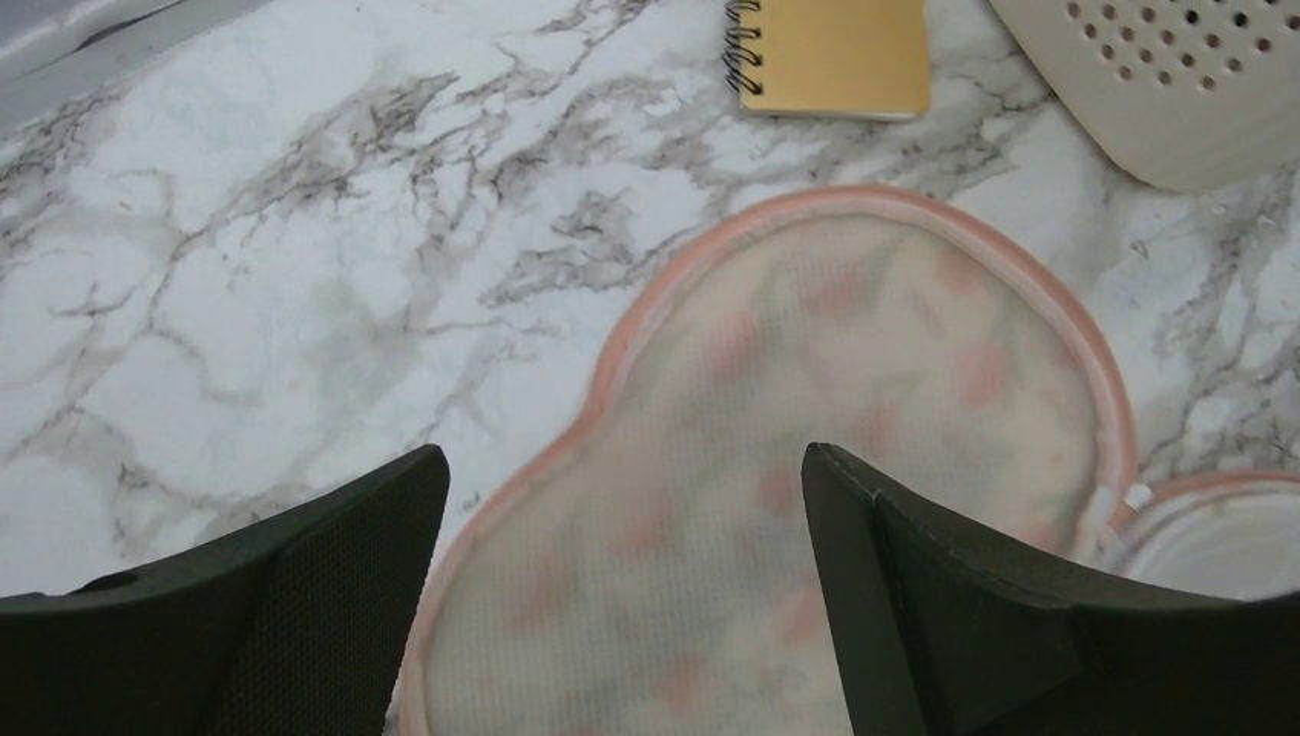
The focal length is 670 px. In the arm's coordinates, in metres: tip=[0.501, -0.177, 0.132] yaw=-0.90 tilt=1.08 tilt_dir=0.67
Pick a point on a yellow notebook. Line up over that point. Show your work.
Yellow notebook: at (828, 57)
Spot straight below the gripper: (628, 481)
Error right in the picture ≈ 0.082 m
Error up in the picture ≈ 0.174 m
Picture right, in the arm's axes = (cos(yaw), sin(yaw)) = (cos(-0.90), sin(-0.90)) = (0.622, -0.783)
Picture up, in the arm's axes = (-sin(yaw), cos(yaw)) = (0.783, 0.622)
Move = error right · picture right + error up · picture up = 0.082 · (0.622, -0.783) + 0.174 · (0.783, 0.622) = (0.187, 0.044) m
New position = tip + move = (0.501, -0.177) + (0.187, 0.044) = (0.688, -0.133) m
Distance to move = √(0.187² + 0.044²) = 0.192 m
Lined up already (within 0.02 m)? 0.192 ≥ 0.02, so no
